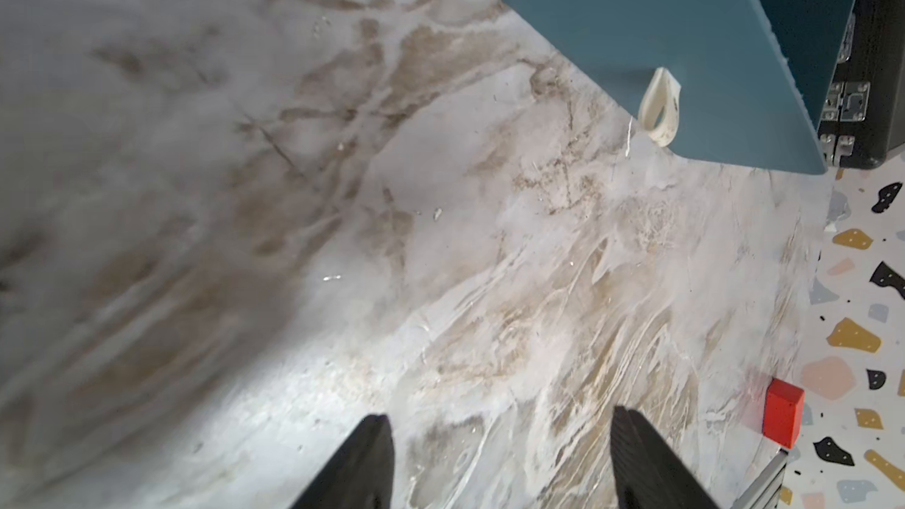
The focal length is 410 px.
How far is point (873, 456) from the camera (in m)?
0.529
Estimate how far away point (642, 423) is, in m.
0.086
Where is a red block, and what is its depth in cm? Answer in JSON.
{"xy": [785, 397], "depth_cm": 45.2}
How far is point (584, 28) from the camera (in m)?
0.132
